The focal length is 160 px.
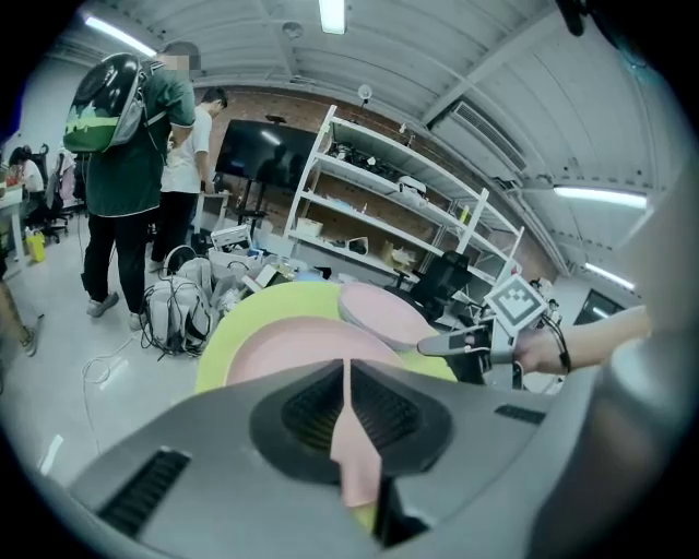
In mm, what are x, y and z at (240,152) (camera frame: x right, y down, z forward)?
(-1254, -1497, 1445)

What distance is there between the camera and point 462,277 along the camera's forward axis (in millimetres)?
1466

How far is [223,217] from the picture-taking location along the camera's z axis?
1.983 metres

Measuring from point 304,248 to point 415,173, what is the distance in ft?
6.088

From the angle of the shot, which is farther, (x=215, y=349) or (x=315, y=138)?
(x=315, y=138)

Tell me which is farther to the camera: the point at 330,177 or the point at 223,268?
the point at 330,177

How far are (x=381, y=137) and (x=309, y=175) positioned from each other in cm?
105.4

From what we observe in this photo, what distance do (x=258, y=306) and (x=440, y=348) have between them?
0.319 metres

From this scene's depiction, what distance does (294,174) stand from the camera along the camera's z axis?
5.266ft

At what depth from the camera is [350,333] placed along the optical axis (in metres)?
0.284

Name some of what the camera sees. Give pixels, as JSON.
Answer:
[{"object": "slit", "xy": [345, 376]}]

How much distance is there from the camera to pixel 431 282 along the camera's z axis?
1.709m

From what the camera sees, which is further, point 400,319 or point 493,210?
point 493,210

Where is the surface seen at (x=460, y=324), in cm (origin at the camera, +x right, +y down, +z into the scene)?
(179.5, 72.4, 228.8)

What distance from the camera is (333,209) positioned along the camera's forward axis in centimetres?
219.2

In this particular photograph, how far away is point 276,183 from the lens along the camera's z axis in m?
1.638

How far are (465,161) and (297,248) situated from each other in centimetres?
283.0

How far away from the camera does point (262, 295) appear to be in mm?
319
